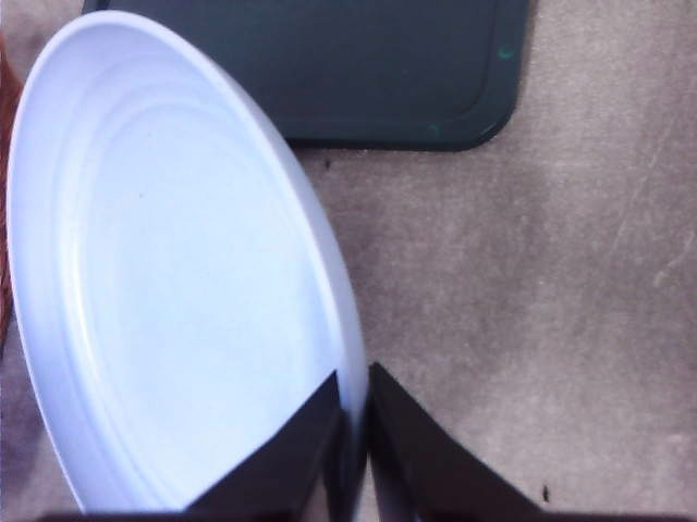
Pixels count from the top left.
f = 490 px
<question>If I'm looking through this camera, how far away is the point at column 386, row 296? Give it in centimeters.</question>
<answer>21 cm</answer>
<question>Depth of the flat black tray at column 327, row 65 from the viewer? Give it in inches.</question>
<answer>9 in</answer>
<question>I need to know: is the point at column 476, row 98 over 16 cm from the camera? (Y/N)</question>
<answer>Y</answer>
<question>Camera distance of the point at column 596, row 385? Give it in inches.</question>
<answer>7 in</answer>
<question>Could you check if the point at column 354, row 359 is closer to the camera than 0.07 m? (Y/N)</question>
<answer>N</answer>
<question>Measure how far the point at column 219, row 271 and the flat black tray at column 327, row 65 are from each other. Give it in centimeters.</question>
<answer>13 cm</answer>
